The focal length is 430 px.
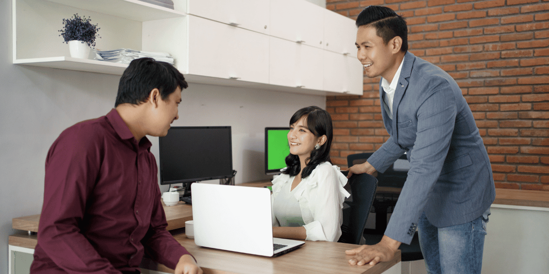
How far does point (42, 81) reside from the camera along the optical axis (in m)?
2.14

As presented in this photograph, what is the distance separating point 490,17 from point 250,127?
233 centimetres

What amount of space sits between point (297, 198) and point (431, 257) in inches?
24.6

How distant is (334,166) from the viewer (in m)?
2.07

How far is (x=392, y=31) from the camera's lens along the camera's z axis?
1586 mm

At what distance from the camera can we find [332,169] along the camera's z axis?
197 centimetres

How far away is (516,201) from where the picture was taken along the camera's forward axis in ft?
9.84

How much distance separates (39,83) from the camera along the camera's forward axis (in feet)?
6.99

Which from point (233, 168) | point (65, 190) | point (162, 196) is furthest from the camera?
point (233, 168)

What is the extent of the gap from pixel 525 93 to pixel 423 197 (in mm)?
2873

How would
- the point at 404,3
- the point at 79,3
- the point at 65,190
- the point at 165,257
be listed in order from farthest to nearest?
1. the point at 404,3
2. the point at 79,3
3. the point at 165,257
4. the point at 65,190

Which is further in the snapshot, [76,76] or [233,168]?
[233,168]

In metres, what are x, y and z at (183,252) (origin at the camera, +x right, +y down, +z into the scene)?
(-0.30, 0.38, 1.42)

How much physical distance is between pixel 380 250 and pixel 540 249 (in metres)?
2.11

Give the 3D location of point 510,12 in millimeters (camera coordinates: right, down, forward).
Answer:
(2032, -1075, 3738)

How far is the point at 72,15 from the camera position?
2.26 meters

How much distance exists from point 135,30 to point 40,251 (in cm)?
169

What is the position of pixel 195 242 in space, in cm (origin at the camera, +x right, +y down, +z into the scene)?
(-30, 40, 164)

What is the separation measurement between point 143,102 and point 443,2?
3.56 metres

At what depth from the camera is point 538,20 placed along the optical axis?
3639 mm

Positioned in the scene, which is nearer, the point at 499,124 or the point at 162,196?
the point at 162,196

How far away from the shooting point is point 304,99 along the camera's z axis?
4379mm

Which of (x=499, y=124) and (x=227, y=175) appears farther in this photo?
(x=499, y=124)
